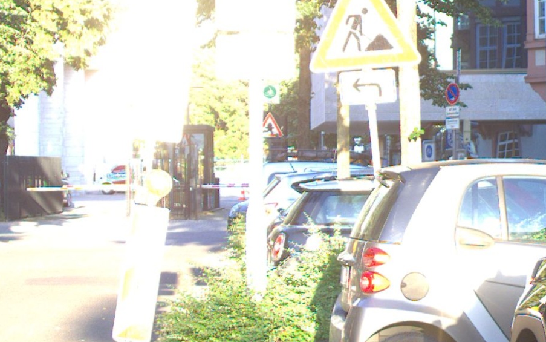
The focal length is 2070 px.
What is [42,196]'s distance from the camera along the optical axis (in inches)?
2807

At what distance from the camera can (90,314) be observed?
22.7m

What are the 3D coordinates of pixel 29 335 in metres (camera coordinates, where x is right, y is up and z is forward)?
(-2.30, -1.54, 19.73)

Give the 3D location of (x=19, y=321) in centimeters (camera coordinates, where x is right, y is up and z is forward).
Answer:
(-261, -154, 2160)

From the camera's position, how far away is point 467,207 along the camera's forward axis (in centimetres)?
1182

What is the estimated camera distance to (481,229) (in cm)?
1170

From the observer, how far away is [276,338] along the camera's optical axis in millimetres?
14640

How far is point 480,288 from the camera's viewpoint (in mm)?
11688

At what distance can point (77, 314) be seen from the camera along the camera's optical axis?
22.7 meters

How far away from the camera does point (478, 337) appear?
11.7 metres

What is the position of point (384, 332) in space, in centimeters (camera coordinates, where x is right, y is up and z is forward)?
(63, -91, 1166)

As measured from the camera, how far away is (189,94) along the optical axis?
16145mm
